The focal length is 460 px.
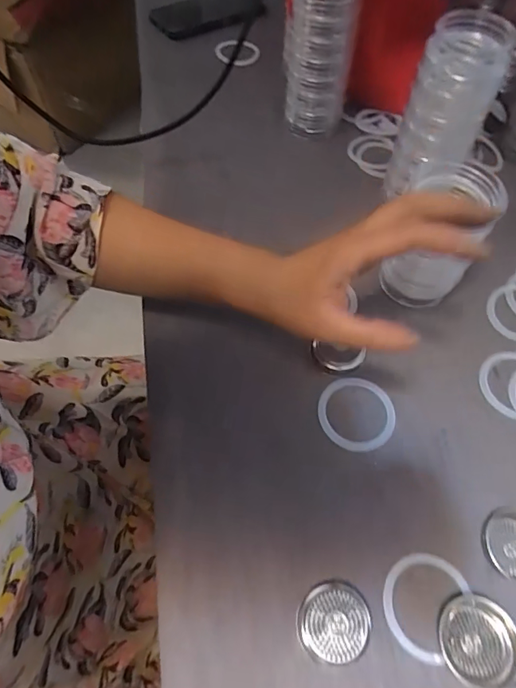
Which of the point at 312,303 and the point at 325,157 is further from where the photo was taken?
the point at 325,157

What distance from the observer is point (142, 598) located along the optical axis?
49.9 centimetres

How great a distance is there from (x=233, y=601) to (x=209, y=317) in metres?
0.207

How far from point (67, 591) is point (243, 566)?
193 mm

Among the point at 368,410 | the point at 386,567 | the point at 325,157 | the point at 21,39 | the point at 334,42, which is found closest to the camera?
the point at 386,567

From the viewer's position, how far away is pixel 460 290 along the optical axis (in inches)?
16.39

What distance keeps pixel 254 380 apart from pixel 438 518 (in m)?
0.163

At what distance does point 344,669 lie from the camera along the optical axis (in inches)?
10.86

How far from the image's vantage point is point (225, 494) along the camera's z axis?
33.1 centimetres

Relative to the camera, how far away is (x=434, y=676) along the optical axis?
10.81 inches

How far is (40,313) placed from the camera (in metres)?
0.368

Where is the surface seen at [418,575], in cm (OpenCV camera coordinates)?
(10.4, 15.0, 30.0)

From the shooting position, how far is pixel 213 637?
0.282 metres

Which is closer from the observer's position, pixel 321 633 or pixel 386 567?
pixel 321 633

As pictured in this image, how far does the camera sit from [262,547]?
1.018 ft

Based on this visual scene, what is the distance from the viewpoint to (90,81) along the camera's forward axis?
1314mm

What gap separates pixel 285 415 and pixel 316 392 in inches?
1.20

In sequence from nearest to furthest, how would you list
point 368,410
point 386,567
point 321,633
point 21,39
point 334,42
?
point 321,633, point 386,567, point 368,410, point 334,42, point 21,39

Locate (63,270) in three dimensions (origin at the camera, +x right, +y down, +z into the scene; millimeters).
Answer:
(-142, -54, 338)

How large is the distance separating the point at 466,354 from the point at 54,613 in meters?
0.400

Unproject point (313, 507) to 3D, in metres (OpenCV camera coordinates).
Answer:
(0.039, 0.113, 0.321)

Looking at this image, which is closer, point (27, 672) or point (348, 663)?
point (348, 663)

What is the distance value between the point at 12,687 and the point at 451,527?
0.332 m
